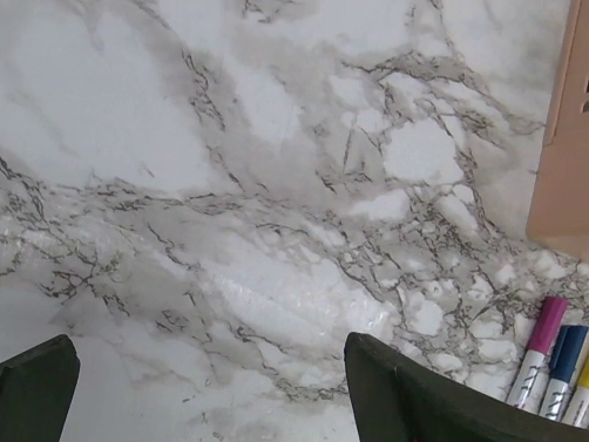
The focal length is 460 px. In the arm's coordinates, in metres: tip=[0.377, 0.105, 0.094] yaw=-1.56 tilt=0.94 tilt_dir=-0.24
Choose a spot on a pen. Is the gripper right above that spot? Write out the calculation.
Pen: at (554, 305)
Where the gripper would land: (163, 329)
Gap right in the image ≈ 0.255 m
Gap up in the image ≈ 0.009 m
Image right, in the arm's axes = (cos(yaw), sin(yaw)) = (cos(-1.56), sin(-1.56)) = (0.011, -1.000)
Image up, in the arm's axes = (-sin(yaw), cos(yaw)) = (1.000, 0.011)
Move = gap right · image right + gap up · image up = 0.255 · (0.011, -1.000) + 0.009 · (1.000, 0.011) = (0.012, -0.255) m
New position = tip + move = (0.377, 0.105) + (0.012, -0.255) = (0.389, -0.150) m
Length of the move = √(0.012² + (-0.255)²) = 0.255 m
Lined up (within 0.02 m)? 0.255 ≥ 0.02, so no
